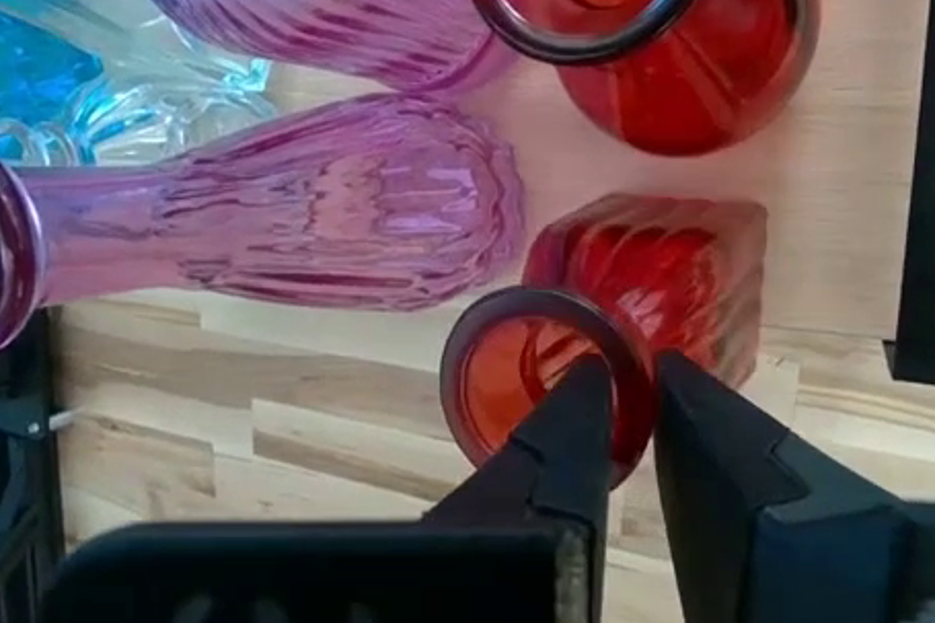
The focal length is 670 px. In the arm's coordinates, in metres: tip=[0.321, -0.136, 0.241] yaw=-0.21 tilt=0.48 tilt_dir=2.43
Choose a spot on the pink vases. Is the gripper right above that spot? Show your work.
Pink vases: at (309, 206)
Going straight down, the gripper lands at: (791, 242)
Error right in the image: about -0.092 m
Error up in the image: about 0.024 m
Image right, in the arm's axes = (cos(yaw), sin(yaw)) = (cos(-0.21), sin(-0.21)) = (0.978, -0.208)
Image up, in the arm's axes = (-sin(yaw), cos(yaw)) = (0.208, 0.978)
Move = error right * image right + error up * image up = -0.092 * (0.978, -0.208) + 0.024 * (0.208, 0.978) = (-0.085, 0.043) m
Target = tip + move = (0.321, -0.136) + (-0.085, 0.043) = (0.236, -0.093) m
Length of the move = sqrt((-0.085)^2 + 0.043^2) = 0.095 m
Lined up (within 0.02 m)? 0.095 >= 0.02, so no
